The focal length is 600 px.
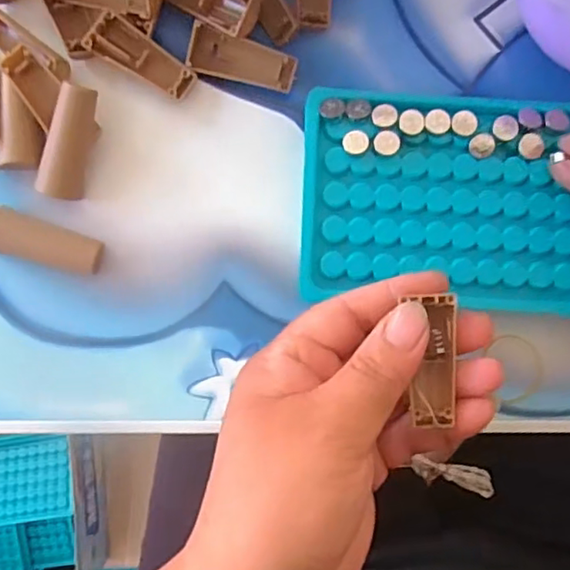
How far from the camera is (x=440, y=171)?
26.9cm

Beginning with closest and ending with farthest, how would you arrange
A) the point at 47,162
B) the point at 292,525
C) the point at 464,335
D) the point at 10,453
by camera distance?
the point at 292,525 → the point at 464,335 → the point at 47,162 → the point at 10,453

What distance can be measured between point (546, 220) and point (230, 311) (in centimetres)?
14.9

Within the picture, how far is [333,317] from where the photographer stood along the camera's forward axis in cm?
23.1

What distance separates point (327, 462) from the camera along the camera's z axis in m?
0.195

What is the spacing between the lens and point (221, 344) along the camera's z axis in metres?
0.274

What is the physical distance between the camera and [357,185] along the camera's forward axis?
268 mm

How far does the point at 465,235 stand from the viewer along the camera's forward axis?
0.268 m

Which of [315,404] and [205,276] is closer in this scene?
[315,404]

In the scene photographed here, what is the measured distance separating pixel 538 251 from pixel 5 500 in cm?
67.5

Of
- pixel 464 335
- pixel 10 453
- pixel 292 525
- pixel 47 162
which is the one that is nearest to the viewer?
pixel 292 525

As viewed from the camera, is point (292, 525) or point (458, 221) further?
point (458, 221)

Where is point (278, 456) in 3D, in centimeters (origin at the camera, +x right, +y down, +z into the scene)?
(-0.2, 5.6, 19.6)

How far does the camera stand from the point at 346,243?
0.265 m

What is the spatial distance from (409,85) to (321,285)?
108mm

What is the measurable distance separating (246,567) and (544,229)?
0.618 ft

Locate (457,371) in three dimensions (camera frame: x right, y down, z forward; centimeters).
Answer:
(6.4, 3.2, 22.4)

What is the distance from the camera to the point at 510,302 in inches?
10.50

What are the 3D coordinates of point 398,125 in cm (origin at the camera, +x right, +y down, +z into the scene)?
(5.0, -7.1, 26.6)

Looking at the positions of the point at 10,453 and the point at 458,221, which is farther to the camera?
the point at 10,453

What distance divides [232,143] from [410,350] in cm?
13.8

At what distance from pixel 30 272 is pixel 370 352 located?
161 mm

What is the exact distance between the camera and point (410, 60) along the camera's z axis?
289 millimetres
